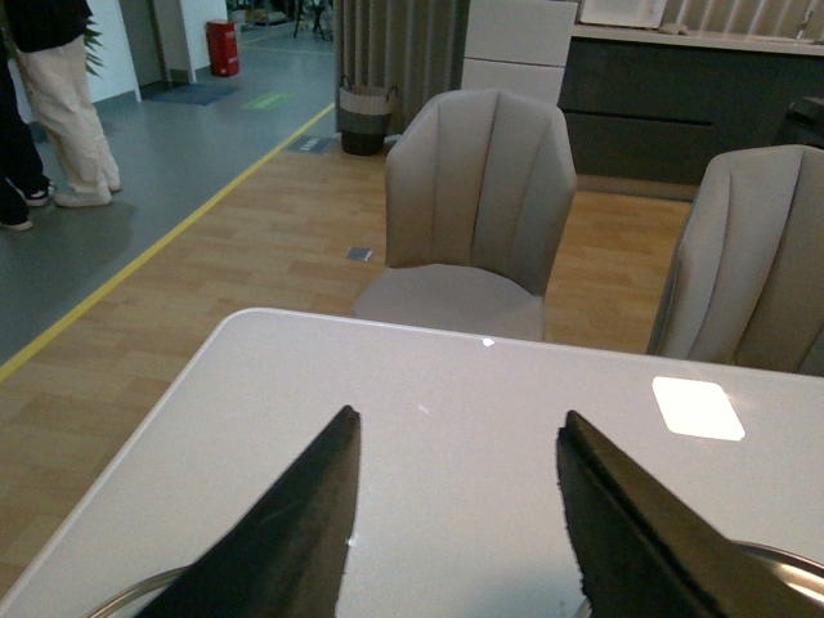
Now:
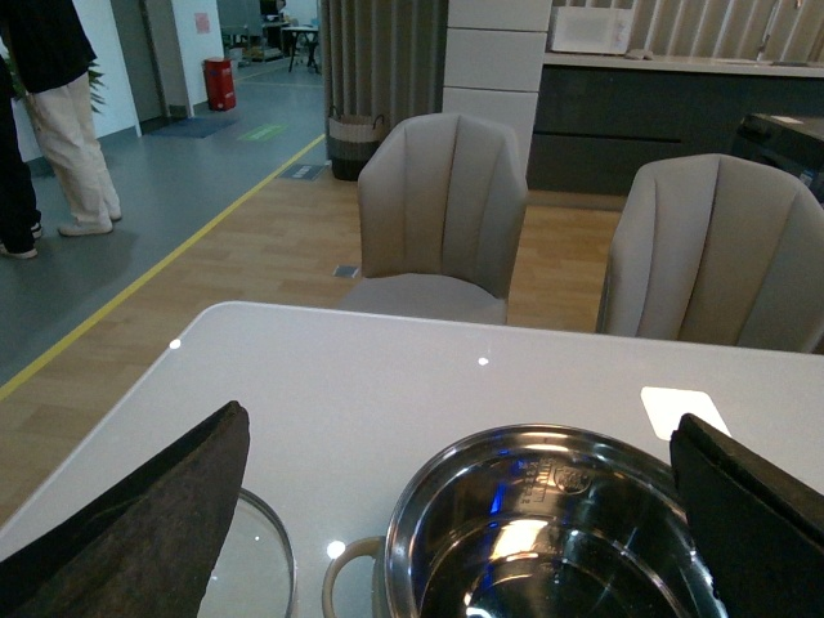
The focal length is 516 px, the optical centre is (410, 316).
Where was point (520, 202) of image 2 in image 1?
[567, 191]
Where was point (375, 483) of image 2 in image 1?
[458, 564]
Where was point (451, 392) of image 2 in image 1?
[530, 432]
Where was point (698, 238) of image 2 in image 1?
[772, 240]
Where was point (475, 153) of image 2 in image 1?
[517, 135]
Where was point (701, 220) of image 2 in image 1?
[777, 220]
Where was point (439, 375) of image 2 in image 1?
[513, 409]
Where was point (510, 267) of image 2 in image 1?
[550, 261]
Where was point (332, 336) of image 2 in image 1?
[380, 354]
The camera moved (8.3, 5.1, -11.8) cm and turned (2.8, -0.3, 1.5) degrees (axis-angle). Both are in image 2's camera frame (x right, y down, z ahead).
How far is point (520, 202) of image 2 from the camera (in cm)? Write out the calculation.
Same point in image 1: (567, 191)
Lens distortion: small
Without the rotation = (567, 191) rotated by (-2.8, 0.3, -1.5) degrees = (565, 213)
Parallax in x = 565 - 520 = 45 px
Pixels from centre = 565 - 410 = 155 px
Depth = (focal length × move right - pixels from centre × move ahead) / parallax = (516 × 8.3 - 155 × (-11.8)) / 45 = (4282.8 - (-1829)) / 45 = 6111.8 / 45 = 135.8 cm
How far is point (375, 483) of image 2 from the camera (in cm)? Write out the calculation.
Same point in image 1: (458, 564)
Lens distortion: small
Without the rotation = (458, 564) rotated by (-2.8, 0.3, -1.5) degrees = (469, 595)
Parallax in y = 595 - 483 = 112 px
Pixels from centre = 595 - 316 = 279 px
Depth = (focal length × move down - pixels from centre × move ahead) / parallax = (516 × 5.1 - 279 × (-11.8)) / 112 = (2631.6 - (-3292.2)) / 112 = 5923.8 / 112 = 52.9 cm
